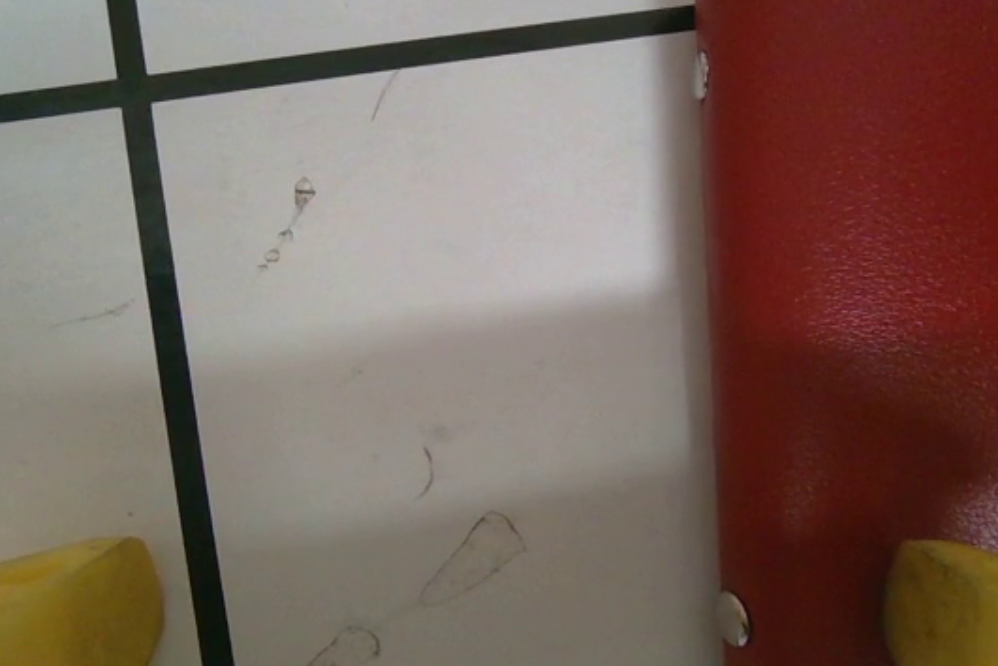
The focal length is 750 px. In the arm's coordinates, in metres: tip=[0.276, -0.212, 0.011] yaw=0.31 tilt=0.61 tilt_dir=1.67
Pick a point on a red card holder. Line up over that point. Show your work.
Red card holder: pixel (908, 59)
Where the gripper would land: (514, 564)
Gap right in the picture ≈ 0.045 m
Gap up in the picture ≈ 0.063 m
Picture right, in the arm's axes = (cos(yaw), sin(yaw)) = (cos(0.31), sin(0.31)) = (0.952, 0.305)
Picture up, in the arm's axes = (-sin(yaw), cos(yaw)) = (-0.305, 0.952)
Move = gap right · picture right + gap up · picture up = 0.045 · (0.952, 0.305) + 0.063 · (-0.305, 0.952) = (0.024, 0.074) m
Goal = tip + move = (0.276, -0.212) + (0.024, 0.074) = (0.300, -0.138) m
Length of the move = √(0.024² + 0.074²) = 0.078 m
Lined up already (within 0.02 m)? 0.078 ≥ 0.02, so no
